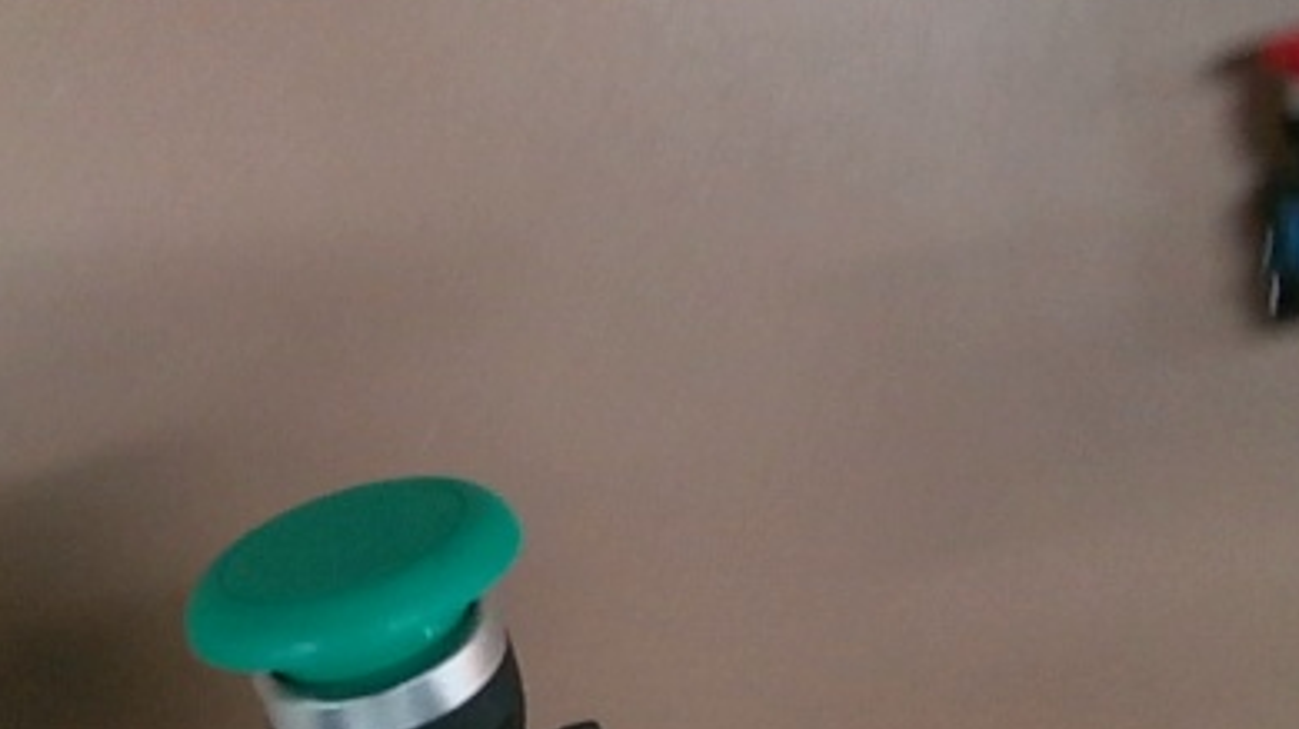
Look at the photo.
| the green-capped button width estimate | 1.4 in. |
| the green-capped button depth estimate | 5.4 in. |
